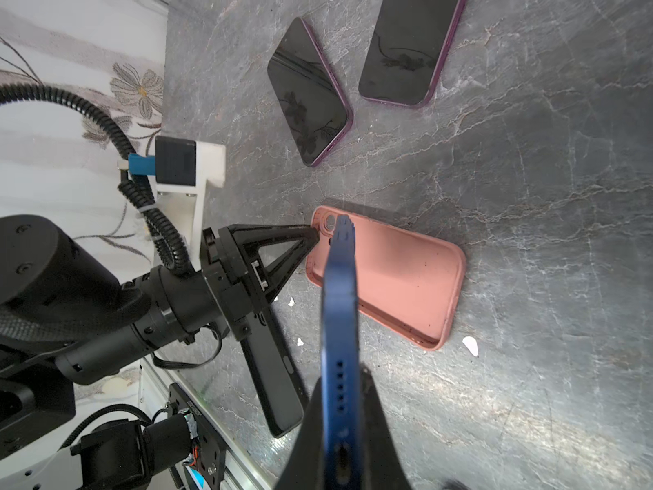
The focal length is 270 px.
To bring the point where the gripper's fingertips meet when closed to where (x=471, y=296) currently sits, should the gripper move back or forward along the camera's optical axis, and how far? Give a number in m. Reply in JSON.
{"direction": "forward", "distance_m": 0.088}

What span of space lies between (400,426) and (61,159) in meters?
0.726

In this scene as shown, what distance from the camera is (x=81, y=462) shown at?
1.198 feet

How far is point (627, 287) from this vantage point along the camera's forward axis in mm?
132

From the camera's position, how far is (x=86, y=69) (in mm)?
570

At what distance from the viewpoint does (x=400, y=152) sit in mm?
220

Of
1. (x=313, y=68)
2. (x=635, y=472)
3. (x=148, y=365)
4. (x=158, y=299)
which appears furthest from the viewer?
(x=148, y=365)

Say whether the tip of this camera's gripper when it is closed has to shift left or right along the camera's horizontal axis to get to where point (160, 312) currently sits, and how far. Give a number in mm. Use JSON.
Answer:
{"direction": "left", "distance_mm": 131}

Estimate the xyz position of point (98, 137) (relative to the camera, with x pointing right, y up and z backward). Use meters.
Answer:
(-0.467, 0.209, -0.597)

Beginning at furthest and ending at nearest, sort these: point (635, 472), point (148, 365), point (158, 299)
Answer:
1. point (148, 365)
2. point (158, 299)
3. point (635, 472)

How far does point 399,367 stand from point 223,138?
0.385 m

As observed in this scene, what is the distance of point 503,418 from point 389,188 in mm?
168

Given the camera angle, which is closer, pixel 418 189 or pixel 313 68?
pixel 418 189

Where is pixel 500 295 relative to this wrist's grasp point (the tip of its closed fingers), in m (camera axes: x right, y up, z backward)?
(0.106, 0.017, -0.076)

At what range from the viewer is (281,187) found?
0.329 m

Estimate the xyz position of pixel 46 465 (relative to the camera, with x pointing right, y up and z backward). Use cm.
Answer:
(-31.8, -23.5, -34.8)

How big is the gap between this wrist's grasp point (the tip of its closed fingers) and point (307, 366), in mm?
218

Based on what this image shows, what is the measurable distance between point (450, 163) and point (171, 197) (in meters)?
0.203

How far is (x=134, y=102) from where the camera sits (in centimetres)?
62.8

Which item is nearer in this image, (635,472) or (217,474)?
(635,472)

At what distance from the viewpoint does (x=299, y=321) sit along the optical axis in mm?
308

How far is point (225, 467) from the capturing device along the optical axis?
0.419 metres

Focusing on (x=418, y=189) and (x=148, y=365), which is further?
(x=148, y=365)

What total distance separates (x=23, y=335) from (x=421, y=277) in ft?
0.798

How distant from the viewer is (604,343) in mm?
138

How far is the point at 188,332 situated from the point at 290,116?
8.78 inches

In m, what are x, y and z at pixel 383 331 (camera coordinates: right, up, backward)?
(0.049, -0.067, -0.232)
